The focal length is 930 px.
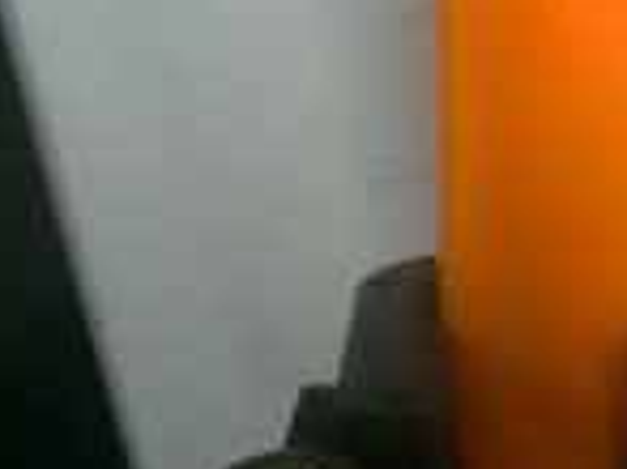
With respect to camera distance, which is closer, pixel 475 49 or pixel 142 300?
pixel 475 49

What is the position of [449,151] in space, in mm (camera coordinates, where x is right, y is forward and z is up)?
(13, 88, 8)

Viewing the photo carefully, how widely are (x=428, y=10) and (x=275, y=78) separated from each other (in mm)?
36

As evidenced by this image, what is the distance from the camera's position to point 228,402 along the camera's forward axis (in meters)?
0.195

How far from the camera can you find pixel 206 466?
19.4cm

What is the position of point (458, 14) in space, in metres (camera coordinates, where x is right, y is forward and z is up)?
(0.013, 0.084, 0.020)

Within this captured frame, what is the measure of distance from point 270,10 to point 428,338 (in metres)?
0.132

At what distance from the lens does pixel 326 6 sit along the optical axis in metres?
0.203

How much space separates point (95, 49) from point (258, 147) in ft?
0.151

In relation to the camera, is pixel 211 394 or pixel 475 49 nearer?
pixel 475 49

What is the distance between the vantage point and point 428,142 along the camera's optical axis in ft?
0.624

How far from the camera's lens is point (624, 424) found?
0.287ft

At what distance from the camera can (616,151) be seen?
0.270ft

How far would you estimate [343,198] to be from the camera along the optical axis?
0.194 meters

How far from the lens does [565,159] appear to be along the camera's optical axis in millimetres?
83

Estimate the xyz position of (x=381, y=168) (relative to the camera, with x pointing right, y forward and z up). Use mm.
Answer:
(15, 193, 14)

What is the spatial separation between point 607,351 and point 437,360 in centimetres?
1.7

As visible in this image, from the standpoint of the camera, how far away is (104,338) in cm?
20.7
